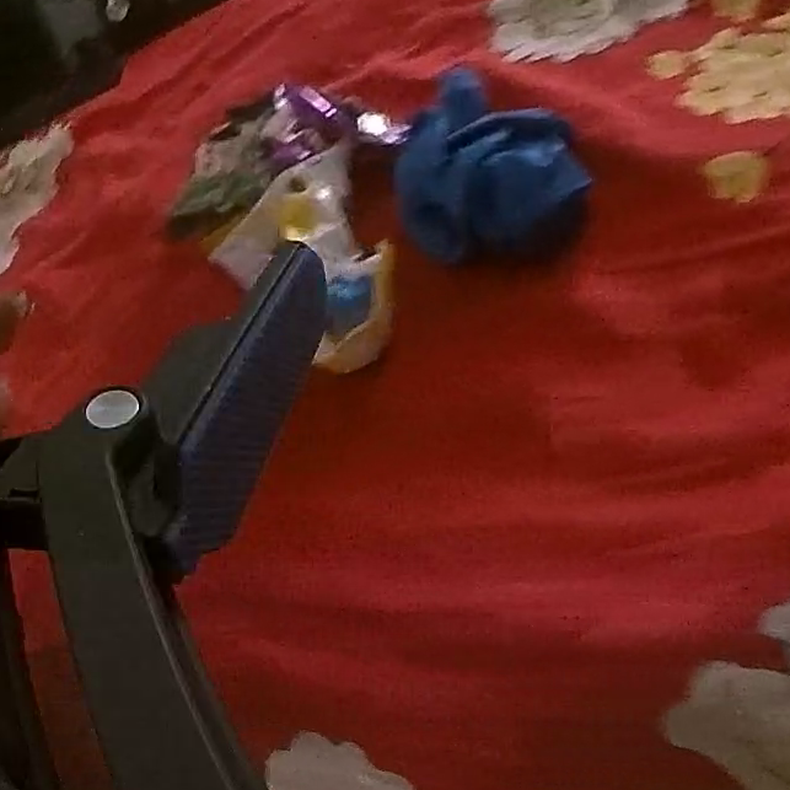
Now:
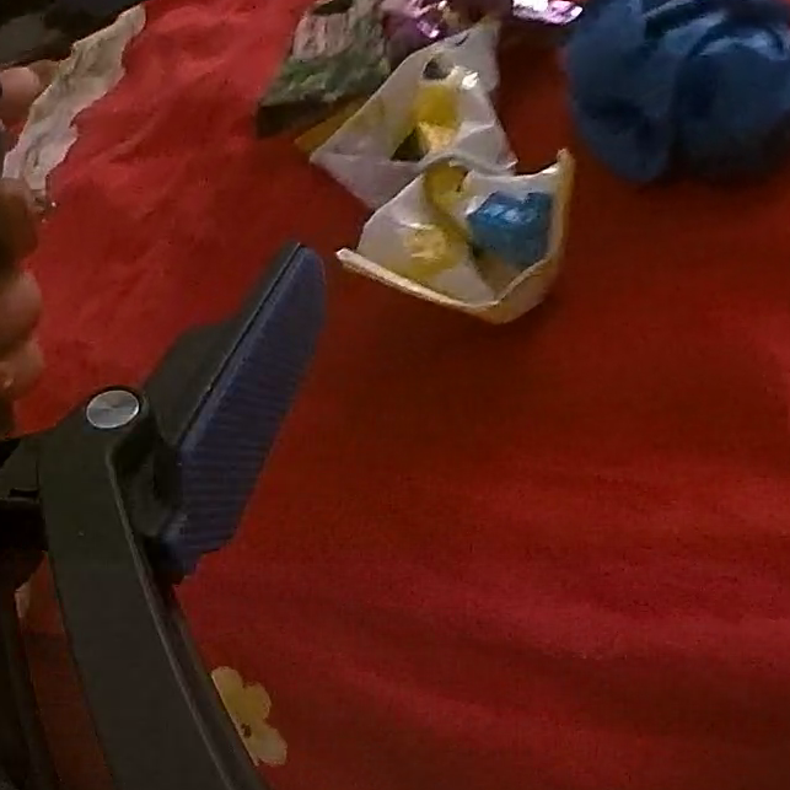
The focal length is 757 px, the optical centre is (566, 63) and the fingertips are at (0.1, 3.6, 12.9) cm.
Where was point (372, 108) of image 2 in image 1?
[254, 216]
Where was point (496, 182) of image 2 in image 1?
[338, 268]
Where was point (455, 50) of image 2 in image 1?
[312, 169]
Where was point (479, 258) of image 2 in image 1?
[324, 325]
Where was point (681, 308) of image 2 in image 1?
[477, 358]
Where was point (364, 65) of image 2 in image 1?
[248, 182]
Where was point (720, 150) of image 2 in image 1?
[502, 237]
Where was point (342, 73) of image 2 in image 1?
[232, 189]
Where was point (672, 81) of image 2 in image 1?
[463, 187]
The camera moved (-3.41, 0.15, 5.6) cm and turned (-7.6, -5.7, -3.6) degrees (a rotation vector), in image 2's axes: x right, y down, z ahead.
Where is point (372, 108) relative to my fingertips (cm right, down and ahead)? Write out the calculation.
In image 1: (254, 216)
Lens distortion: too large to triangulate
Estimated depth: about 22.5 cm
Right of the camera = (x - centre x) * depth / focal length = (372 - 566) * 22.5 / 757 = -5.8 cm
Down from the camera = (y - centre y) * depth / focal length = (108 - 63) * 22.5 / 757 = 1.3 cm
Offset = (right, down, depth) - fingertips = (-5.8, 1.3, 22.5) - (0.1, 3.6, 12.9) = (-5.9, -2.3, 9.6) cm
Between the fingers? no
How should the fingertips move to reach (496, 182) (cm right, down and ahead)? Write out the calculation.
In image 1: (338, 268)
Lens distortion: too large to triangulate
Estimated depth: about 17.0 cm
Right of the camera = (x - centre x) * depth / focal length = (496 - 566) * 17.0 / 757 = -1.6 cm
Down from the camera = (y - centre y) * depth / focal length = (182 - 63) * 17.0 / 757 = 2.7 cm
Offset = (right, down, depth) - fingertips = (-1.6, 2.7, 17.0) - (0.1, 3.6, 12.9) = (-1.7, -0.9, 4.1) cm
Between the fingers? no
